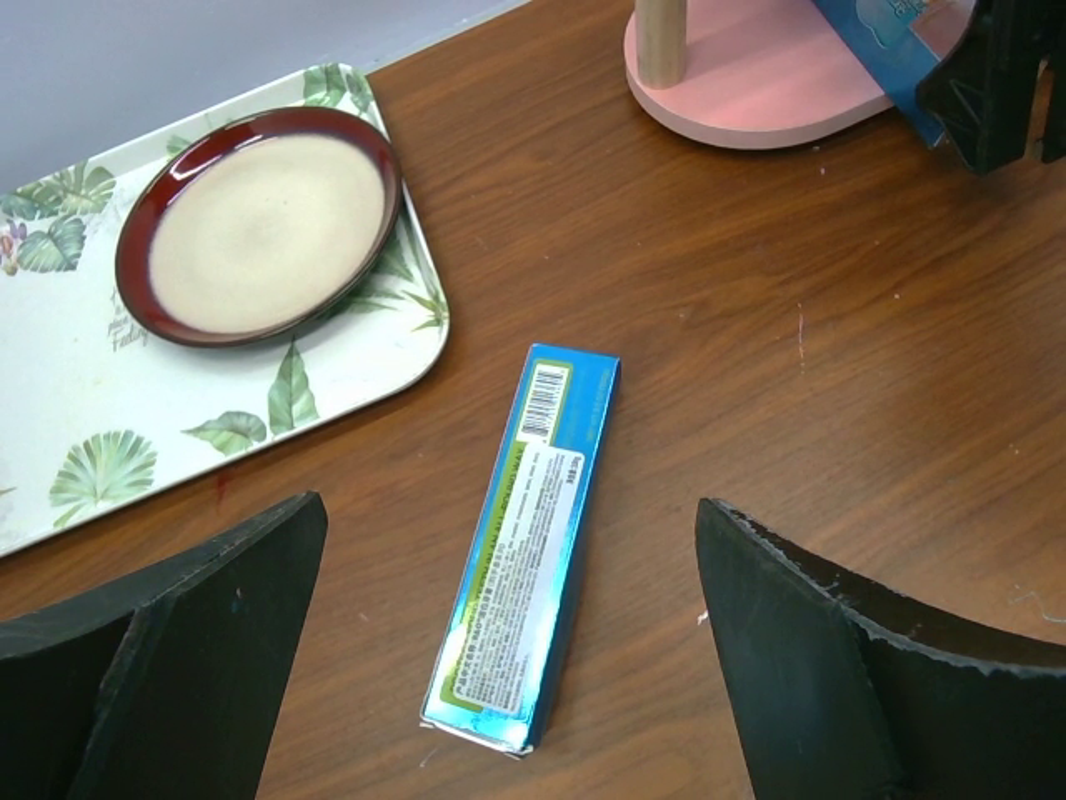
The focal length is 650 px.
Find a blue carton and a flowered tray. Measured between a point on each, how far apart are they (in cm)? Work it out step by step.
Blue carton: pixel (490, 695), depth: about 27.5 cm
Flowered tray: pixel (117, 415), depth: about 41.3 cm
Gap in the image plane: about 27.7 cm
Depth gap = 41.3 - 27.5 = 13.8 cm
Distance = sqrt(gap in the image plane^2 + depth gap^2) = sqrt(27.7^2 + 13.8^2) = 30.9 cm
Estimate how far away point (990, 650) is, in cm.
6.6
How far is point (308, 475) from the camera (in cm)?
37.8
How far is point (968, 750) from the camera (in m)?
0.057
